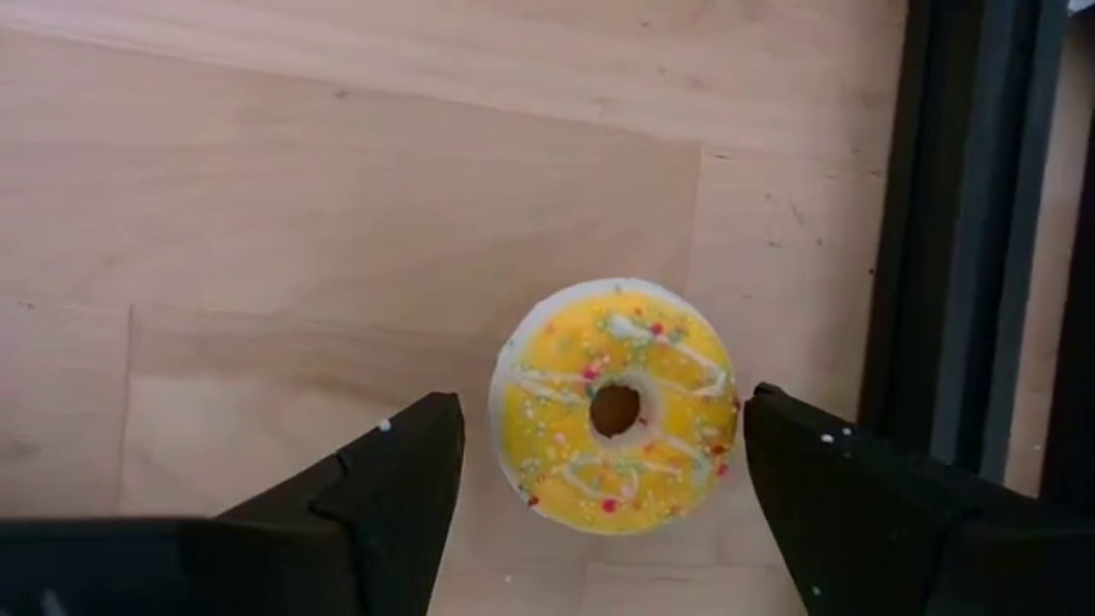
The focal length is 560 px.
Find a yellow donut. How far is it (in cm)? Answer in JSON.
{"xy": [613, 353], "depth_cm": 10.1}
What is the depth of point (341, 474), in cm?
6.7
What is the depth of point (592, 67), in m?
0.117
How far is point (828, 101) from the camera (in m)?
0.125
